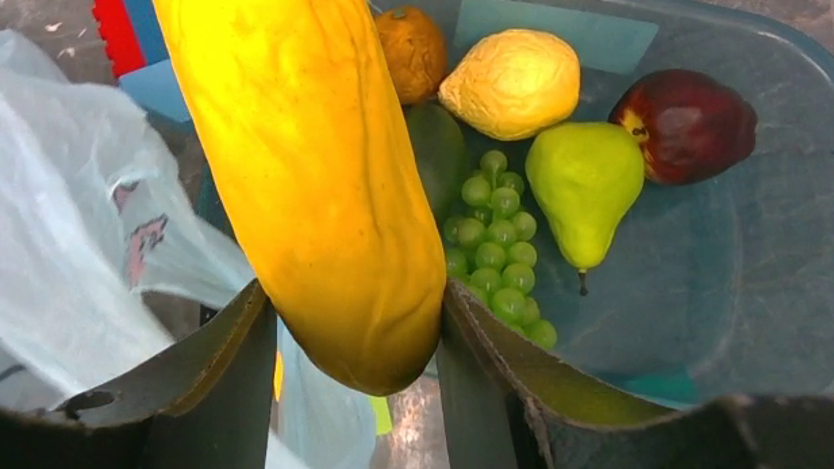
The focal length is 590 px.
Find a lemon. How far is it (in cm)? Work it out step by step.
Location: (510, 81)
Edges: (479, 132), (558, 36)
Span in the image = √((558 - 479)² + (132 - 36)²) = 124 px
Actual span ≈ 7.4 cm
Depth = focal length × actual span / span in the image = 590 × 7.4 / 124 = 35.2 cm
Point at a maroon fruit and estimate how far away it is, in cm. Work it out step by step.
Location: (683, 122)
Edges: (654, 72), (720, 173)
Span in the image = √((720 - 654)² + (173 - 72)²) = 121 px
Actual span ≈ 7.4 cm
Depth = focal length × actual span / span in the image = 590 × 7.4 / 121 = 36.1 cm
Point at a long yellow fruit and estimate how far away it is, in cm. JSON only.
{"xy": [295, 127], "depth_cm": 11.4}
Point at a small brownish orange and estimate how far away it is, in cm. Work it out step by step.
Location: (411, 49)
Edges: (402, 6), (430, 97)
Span in the image = √((430 - 402)² + (97 - 6)²) = 95 px
Actual span ≈ 6.0 cm
Depth = focal length × actual span / span in the image = 590 × 6.0 / 95 = 37.3 cm
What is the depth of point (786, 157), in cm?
36.7
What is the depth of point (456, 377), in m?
0.120
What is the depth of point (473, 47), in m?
0.376
